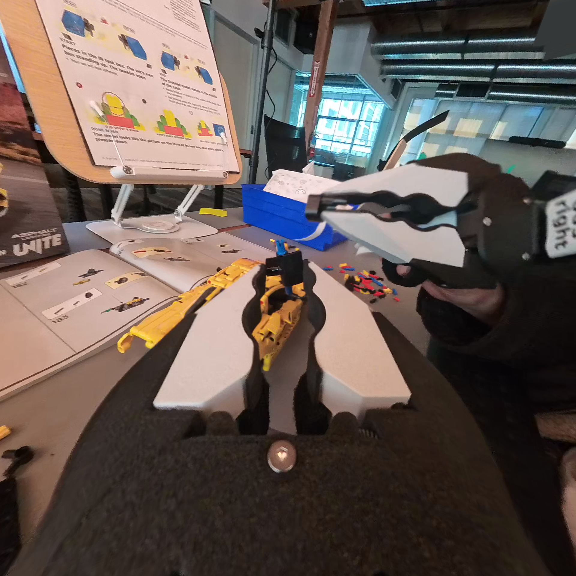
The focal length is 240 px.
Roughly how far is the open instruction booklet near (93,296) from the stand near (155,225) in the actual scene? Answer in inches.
11.5
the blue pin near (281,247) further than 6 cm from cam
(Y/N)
Y
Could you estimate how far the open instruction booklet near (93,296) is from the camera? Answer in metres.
0.287
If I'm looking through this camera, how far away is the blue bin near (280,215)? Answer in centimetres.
62.3
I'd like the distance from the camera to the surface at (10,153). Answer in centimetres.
29.7
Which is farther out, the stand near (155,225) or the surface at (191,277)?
stand near (155,225)
